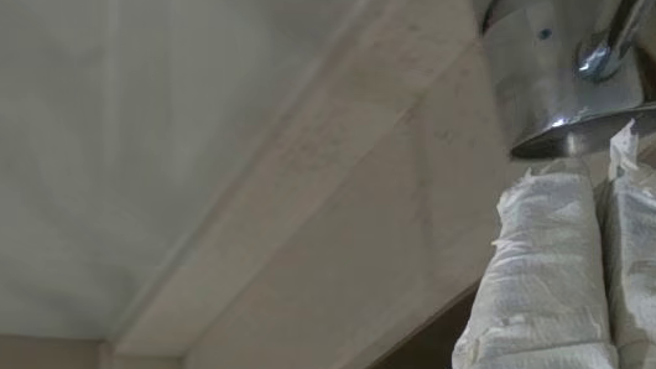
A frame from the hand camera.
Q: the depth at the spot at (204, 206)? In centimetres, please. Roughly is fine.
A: Its depth is about 45 cm.
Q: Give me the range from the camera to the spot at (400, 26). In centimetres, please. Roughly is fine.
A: That's 34 cm.
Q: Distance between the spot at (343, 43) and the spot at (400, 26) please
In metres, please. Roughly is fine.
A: About 0.03 m, straight-line.
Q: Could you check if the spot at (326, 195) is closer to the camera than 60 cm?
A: yes
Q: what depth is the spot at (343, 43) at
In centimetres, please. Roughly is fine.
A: I'd estimate 36 cm.
